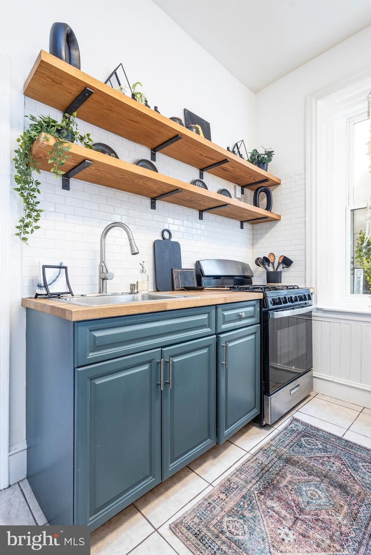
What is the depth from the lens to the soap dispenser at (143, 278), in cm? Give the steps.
Opposite edges: (142, 261), (142, 292)
Real size across the view ~ 22.6 cm
Size in the image = 292 - 261 = 31 px
Focal length ~ 280 px
Distance from the camera = focal length * real size / size in the image = 280 * 22.6 / 31 = 204.1 cm
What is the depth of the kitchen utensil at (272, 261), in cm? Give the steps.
Opposite edges: (270, 252), (274, 270)
Real size across the view ~ 19.1 cm
Size in the image = sqrt((274 - 270)**2 + (270 - 252)**2) = 18 px
Distance from the camera = focal length * real size / size in the image = 280 * 19.1 / 18 = 297.1 cm
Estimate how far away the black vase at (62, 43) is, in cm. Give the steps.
Opposite edges: (54, 22), (80, 69)
Real size across the view ~ 28.4 cm
Size in the image = sqrt((80 - 54)**2 + (69 - 22)**2) = 54 px
Distance from the camera = focal length * real size / size in the image = 280 * 28.4 / 54 = 147.3 cm
